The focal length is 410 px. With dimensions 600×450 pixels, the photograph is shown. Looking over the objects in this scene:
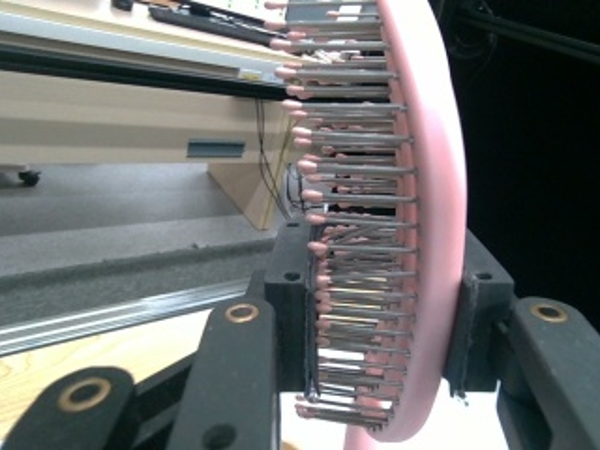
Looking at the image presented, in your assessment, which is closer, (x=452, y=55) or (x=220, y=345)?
(x=220, y=345)

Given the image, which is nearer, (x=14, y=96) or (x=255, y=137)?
(x=14, y=96)

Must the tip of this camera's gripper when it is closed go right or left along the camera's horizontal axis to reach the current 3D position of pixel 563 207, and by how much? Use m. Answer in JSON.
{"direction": "right", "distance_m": 0.711}

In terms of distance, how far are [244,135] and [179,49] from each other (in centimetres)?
41.2

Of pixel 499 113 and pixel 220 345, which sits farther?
pixel 499 113

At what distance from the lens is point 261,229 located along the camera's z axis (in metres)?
1.808

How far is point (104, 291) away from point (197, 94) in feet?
2.250

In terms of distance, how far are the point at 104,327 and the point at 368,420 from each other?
1.249m

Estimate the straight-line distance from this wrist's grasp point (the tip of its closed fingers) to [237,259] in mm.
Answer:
1508

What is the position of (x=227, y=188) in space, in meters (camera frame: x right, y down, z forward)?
(-0.341, -0.175, 1.973)

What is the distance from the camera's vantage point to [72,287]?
1273 mm

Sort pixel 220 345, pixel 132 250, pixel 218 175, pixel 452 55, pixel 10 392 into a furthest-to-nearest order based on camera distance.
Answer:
pixel 218 175, pixel 132 250, pixel 452 55, pixel 10 392, pixel 220 345

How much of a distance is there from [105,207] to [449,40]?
140.3 centimetres

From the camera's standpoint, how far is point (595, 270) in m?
1.015

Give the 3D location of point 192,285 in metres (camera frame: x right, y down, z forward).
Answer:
(-0.365, 0.208, 1.414)

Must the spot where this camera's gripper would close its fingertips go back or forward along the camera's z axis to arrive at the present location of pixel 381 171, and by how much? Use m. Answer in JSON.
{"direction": "back", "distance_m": 0.030}

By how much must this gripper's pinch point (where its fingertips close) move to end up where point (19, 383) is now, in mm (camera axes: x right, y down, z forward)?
(-254, 127, 247)

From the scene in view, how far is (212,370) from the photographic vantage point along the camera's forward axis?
0.195ft

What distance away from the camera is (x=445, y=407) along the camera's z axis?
42.1 centimetres

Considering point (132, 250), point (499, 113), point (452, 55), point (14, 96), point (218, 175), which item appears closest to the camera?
point (14, 96)

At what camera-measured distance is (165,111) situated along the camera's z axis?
1314mm

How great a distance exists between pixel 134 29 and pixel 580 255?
1.337m

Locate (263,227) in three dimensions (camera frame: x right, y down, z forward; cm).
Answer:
(-15.7, 1.3, 180.6)

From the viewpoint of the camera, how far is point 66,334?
3.713 ft

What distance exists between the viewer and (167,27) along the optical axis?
47.97 inches

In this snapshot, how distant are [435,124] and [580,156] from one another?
119.7 cm

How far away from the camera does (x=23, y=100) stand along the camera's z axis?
43.65 inches
